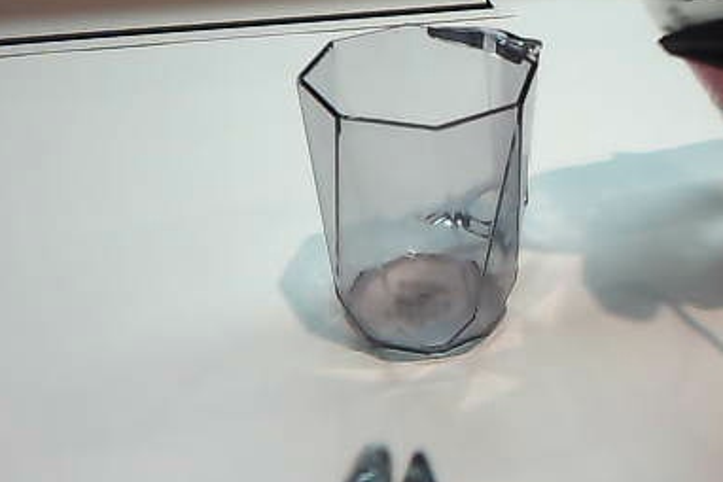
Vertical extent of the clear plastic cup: 10.5 cm.
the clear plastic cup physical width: 7.5 cm.
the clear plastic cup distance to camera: 26.8 cm.
